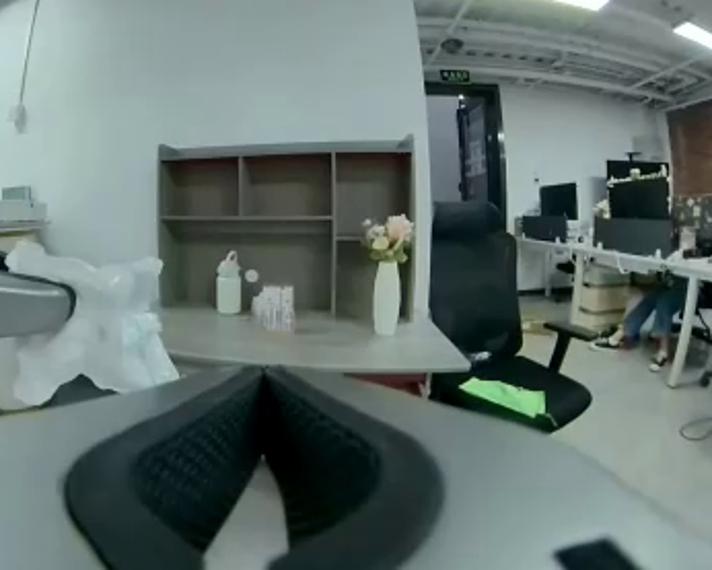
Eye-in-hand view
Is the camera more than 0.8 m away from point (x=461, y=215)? Yes
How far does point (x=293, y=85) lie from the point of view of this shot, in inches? ~38 in
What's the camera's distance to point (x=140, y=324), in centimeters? ~15 cm
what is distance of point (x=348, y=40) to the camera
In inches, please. ~38 in
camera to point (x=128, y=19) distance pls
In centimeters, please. ~79 cm
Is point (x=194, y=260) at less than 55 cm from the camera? No
